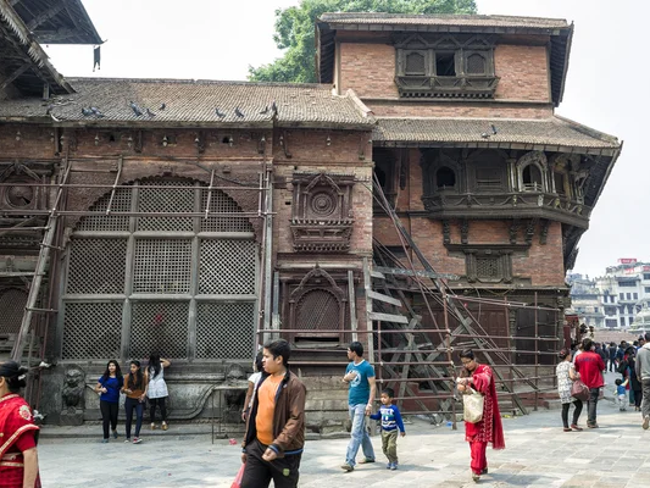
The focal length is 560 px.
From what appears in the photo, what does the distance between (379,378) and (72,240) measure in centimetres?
805

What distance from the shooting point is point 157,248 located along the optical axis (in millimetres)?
13720

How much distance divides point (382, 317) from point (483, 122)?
28.6 ft

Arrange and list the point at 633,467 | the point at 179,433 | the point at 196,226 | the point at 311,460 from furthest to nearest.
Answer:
the point at 196,226 > the point at 179,433 > the point at 311,460 > the point at 633,467

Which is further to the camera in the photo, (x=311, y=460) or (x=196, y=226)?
(x=196, y=226)

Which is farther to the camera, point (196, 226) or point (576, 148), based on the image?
point (576, 148)

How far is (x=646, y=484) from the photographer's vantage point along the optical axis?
6254mm

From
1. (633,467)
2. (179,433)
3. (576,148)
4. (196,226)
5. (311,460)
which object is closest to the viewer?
(633,467)

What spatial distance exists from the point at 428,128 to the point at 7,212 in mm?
11759

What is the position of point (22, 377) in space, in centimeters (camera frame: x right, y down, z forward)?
(-227, 100, 429)

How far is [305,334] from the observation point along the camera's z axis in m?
13.4

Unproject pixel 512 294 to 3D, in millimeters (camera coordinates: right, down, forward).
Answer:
(5738, 1545, 16963)

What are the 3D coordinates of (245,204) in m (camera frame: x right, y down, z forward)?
(-1.97, -0.99, 14.00)

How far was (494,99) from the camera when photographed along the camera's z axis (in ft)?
62.0

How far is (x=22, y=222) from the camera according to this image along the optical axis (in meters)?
13.5

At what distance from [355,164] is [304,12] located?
2100 cm

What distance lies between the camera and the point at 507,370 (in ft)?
53.0

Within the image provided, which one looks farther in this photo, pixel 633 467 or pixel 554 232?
pixel 554 232

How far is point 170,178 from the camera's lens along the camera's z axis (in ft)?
46.9

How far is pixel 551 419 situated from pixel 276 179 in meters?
8.65

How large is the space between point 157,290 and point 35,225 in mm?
3487

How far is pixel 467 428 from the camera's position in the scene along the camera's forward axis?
269 inches

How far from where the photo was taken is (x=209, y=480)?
24.2 feet
